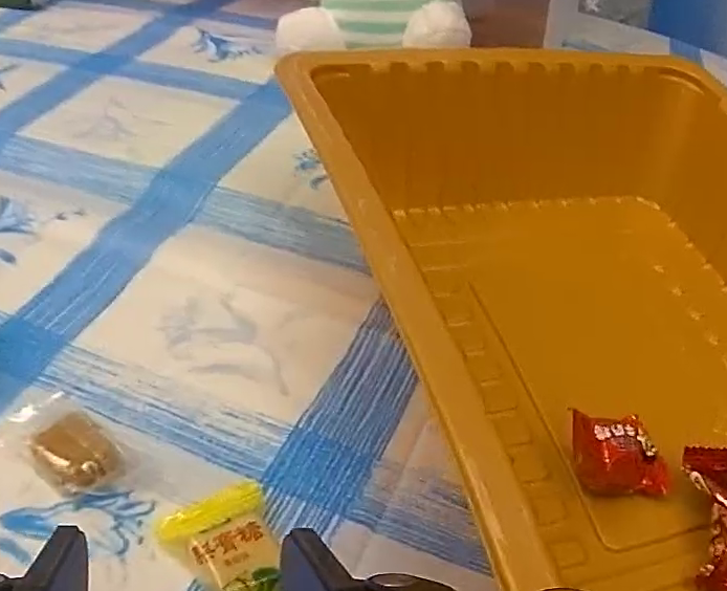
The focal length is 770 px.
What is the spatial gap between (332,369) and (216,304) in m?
0.053

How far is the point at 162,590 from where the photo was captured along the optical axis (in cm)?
19.7

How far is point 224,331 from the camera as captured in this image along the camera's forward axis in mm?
280

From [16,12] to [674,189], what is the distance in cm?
46.1

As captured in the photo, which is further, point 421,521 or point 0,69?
point 0,69

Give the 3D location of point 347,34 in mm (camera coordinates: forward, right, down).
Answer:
(430, -4, -147)

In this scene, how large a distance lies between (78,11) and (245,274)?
341 mm

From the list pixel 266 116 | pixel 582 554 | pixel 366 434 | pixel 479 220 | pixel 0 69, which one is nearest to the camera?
pixel 582 554

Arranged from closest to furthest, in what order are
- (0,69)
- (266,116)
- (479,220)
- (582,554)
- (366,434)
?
(582,554) < (366,434) < (479,220) < (266,116) < (0,69)

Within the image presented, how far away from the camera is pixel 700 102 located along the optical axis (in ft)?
1.134

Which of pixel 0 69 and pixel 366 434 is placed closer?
pixel 366 434

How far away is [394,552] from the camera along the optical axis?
217mm

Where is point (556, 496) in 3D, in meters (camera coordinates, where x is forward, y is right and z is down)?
(0.234, 0.062, 0.060)

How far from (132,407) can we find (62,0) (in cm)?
42.6

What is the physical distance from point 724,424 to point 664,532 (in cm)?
6.1

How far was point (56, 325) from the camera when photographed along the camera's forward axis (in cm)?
27.2

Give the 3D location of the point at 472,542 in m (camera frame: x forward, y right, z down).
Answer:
(0.222, 0.034, 0.071)

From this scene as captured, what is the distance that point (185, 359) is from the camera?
266 millimetres

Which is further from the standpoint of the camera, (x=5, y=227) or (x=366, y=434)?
(x=5, y=227)

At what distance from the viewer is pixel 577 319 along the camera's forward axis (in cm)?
30.1

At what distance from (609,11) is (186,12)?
369 mm

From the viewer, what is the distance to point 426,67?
316mm

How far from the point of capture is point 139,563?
0.202m
